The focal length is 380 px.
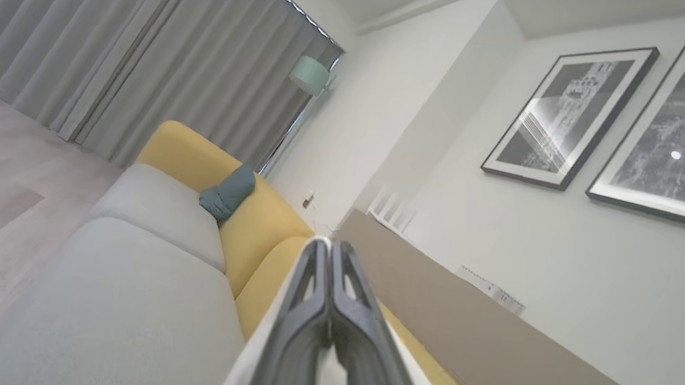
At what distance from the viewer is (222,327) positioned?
41.48 inches

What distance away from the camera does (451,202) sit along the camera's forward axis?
70.27 inches

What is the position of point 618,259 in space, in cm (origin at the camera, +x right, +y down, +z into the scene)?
(80.6, 19.6, 109.6)

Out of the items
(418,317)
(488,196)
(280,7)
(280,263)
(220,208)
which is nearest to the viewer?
(418,317)

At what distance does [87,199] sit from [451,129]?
7.007 feet

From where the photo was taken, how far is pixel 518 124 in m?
1.695

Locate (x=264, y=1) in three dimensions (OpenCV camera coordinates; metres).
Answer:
(-0.696, -1.706, 3.422)

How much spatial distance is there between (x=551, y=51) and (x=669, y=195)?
41.16 inches

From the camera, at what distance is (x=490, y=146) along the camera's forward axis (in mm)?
1800

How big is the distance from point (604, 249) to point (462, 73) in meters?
1.145

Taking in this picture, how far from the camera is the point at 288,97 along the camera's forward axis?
366.7 cm

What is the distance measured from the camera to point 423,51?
7.562ft

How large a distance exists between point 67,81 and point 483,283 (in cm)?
334.7

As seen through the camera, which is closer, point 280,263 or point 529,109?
point 280,263

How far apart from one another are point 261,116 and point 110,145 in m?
1.338

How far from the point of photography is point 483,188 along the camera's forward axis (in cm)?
168.2

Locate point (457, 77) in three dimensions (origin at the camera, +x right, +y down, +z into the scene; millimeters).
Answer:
(577, -576, 1958)

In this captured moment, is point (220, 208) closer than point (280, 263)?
No

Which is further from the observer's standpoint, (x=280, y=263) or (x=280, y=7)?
(x=280, y=7)

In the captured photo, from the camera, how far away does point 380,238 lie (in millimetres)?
1580

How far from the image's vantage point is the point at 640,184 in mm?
1146

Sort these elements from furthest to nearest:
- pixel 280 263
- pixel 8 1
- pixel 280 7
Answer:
pixel 280 7 > pixel 8 1 > pixel 280 263

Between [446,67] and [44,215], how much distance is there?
6.830ft
